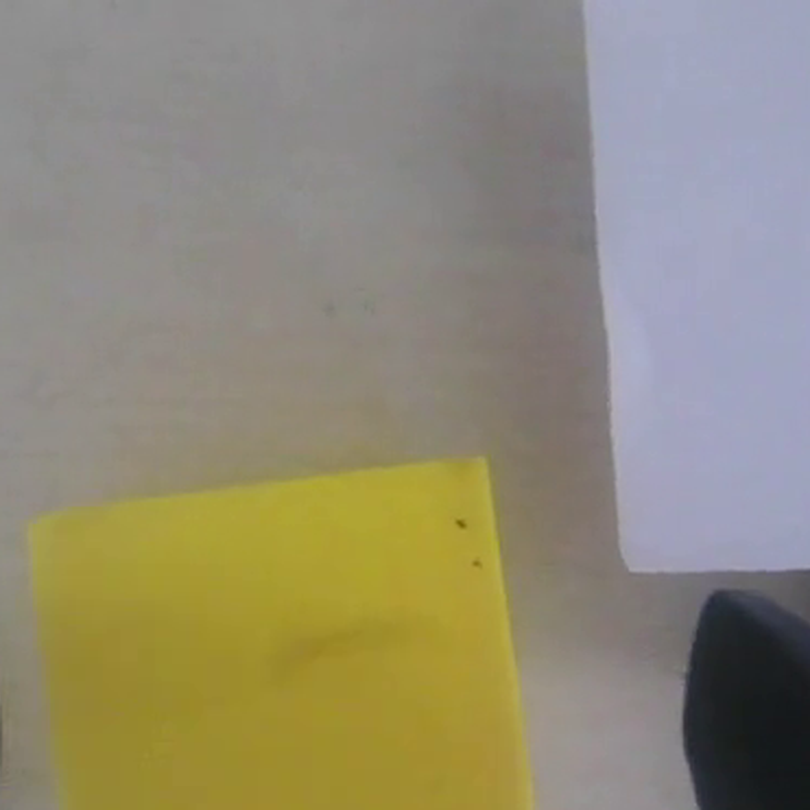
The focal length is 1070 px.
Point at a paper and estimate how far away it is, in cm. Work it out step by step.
Position in the image: (291, 743)
Opposite edges: (57, 755), (516, 693)
Size in pixels = sqrt((516 - 57)**2 + (755 - 693)**2) = 463 px
Actual size ~ 5.6 cm
Distance from the camera = focal length * actual size / size in pixels = 1070 * 5.6 / 463 = 12.9 cm
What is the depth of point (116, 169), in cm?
20.0
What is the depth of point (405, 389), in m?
0.203
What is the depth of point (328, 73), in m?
0.207
